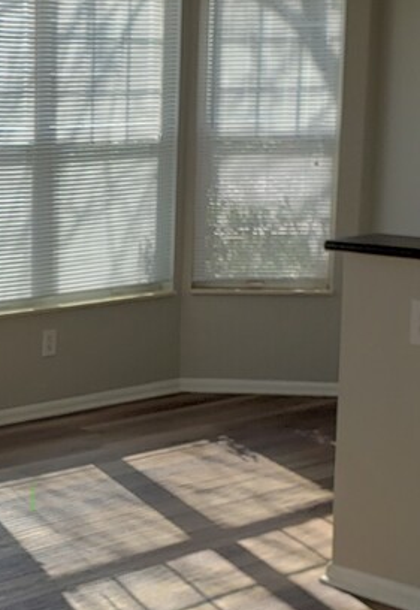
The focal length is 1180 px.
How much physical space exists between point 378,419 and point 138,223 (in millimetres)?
2305

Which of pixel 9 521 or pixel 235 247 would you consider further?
pixel 235 247

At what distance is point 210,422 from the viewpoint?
5.25 metres

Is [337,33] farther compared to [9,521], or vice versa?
[337,33]

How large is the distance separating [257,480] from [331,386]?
129 cm

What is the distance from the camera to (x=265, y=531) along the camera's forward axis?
4029 millimetres

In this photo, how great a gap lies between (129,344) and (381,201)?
1.36m

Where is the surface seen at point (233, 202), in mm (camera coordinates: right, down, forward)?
(114, -487, 5576)

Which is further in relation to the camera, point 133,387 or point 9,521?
point 133,387

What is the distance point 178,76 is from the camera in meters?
5.43

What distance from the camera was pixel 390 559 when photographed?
350cm

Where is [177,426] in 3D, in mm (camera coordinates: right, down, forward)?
(-144, 527, 5184)

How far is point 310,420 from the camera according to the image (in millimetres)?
5300

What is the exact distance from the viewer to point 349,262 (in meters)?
3.43

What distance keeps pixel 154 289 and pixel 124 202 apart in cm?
47

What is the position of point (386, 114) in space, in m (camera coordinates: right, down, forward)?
(0.82, -0.88, 5.42)

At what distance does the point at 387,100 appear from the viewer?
5.40m

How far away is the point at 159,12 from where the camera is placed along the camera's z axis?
531 cm

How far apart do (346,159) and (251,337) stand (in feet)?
3.15

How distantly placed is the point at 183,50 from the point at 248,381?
161 centimetres

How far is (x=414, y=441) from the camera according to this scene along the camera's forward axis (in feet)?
11.1
